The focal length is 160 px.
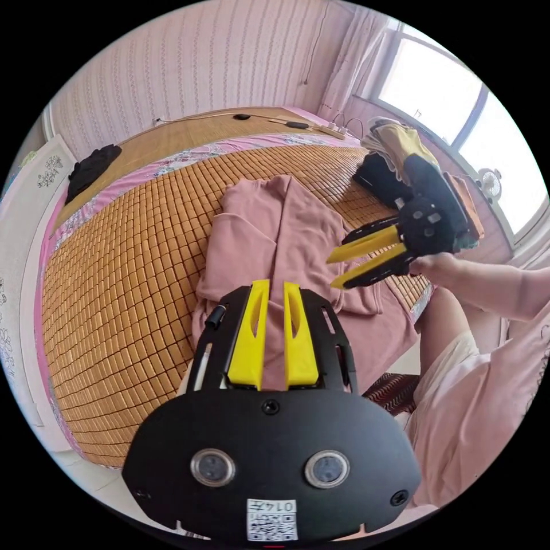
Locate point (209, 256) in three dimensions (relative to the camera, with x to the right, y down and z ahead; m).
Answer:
(-0.134, -0.049, 0.306)

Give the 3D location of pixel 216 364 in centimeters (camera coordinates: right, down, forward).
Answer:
(-2.7, 3.8, 6.4)

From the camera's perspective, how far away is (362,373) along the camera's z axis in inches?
12.35

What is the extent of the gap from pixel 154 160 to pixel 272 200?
2.310ft

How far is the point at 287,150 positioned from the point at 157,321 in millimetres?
877

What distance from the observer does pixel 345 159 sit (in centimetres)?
71.2

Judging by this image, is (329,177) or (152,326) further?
(329,177)

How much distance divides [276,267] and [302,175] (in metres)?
0.45

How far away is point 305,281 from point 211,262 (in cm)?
20.8

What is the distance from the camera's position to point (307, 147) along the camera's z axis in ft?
2.30

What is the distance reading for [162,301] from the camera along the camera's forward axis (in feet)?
1.01

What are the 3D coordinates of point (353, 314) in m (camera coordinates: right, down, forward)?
(0.186, 0.081, 0.356)

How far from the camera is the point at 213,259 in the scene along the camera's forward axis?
0.31 meters

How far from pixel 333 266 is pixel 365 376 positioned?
0.931 feet

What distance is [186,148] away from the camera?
23.10 inches

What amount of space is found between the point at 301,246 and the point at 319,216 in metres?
0.13

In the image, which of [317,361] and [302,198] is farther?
[302,198]

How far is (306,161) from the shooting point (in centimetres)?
62.1

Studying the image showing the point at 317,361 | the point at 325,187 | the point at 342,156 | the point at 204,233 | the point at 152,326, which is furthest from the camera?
the point at 342,156

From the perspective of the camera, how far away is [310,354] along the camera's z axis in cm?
7.1

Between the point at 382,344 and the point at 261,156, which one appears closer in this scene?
the point at 382,344

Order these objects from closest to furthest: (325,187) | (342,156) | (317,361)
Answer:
(317,361)
(325,187)
(342,156)

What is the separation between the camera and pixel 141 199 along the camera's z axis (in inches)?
16.36
